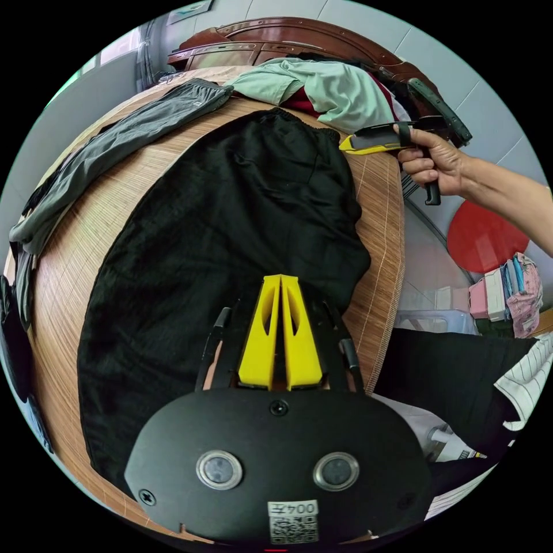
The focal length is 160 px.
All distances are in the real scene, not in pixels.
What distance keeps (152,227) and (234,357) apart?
191 mm

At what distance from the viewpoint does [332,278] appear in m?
0.172

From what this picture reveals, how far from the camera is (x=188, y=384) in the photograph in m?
0.138

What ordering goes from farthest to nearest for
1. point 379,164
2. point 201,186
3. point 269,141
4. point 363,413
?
point 379,164 → point 269,141 → point 201,186 → point 363,413

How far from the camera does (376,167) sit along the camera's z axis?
1.021ft

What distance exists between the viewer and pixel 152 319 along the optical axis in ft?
0.471

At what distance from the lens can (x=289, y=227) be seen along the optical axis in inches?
7.50

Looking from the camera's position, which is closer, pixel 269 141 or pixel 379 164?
pixel 269 141

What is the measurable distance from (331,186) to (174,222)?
0.223 meters

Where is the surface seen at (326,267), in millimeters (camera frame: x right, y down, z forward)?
(55, -16, 178)

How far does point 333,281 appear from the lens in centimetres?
17.0

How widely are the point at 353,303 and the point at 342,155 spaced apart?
0.283 meters

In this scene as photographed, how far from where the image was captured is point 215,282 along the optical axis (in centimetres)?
16.4

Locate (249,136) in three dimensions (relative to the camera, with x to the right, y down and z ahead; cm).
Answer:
(-5.0, -25.2, 21.3)

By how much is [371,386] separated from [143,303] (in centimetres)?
29.8

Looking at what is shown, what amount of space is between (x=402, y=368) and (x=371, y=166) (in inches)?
19.23

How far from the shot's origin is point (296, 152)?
0.230m

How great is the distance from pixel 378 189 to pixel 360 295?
0.828 feet

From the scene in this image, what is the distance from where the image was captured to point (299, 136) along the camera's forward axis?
24.1 centimetres

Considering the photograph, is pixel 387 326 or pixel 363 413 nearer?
pixel 363 413

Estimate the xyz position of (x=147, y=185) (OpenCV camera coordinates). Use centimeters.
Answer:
(-22.0, -16.2, 19.3)

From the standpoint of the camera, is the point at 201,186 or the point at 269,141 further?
the point at 269,141

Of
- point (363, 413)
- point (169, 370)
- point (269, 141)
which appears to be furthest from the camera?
point (269, 141)
